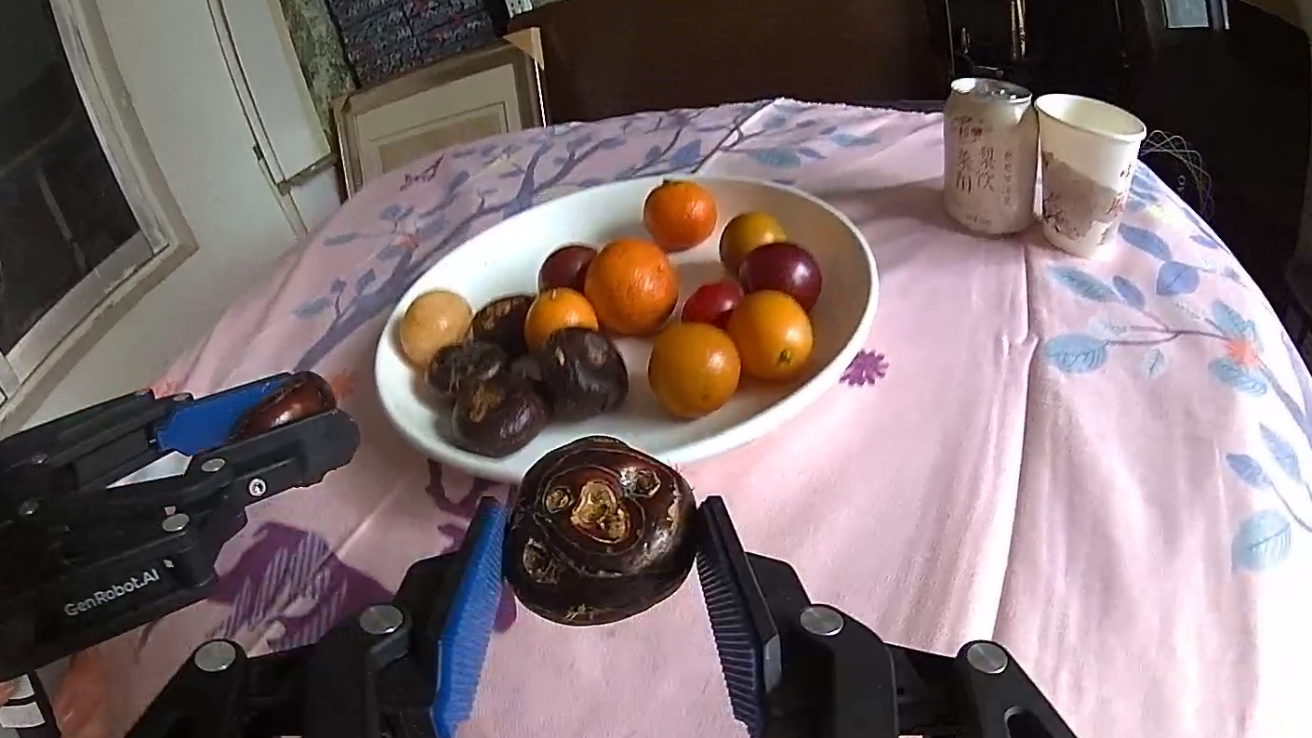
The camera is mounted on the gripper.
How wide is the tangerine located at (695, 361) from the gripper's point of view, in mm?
36 mm
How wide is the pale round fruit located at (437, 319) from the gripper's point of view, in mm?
41 mm
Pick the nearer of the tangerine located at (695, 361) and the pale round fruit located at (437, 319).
the tangerine
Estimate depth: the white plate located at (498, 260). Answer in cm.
36.5 cm
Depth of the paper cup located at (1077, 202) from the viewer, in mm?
233 mm
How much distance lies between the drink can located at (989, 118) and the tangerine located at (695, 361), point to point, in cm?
23.5 cm
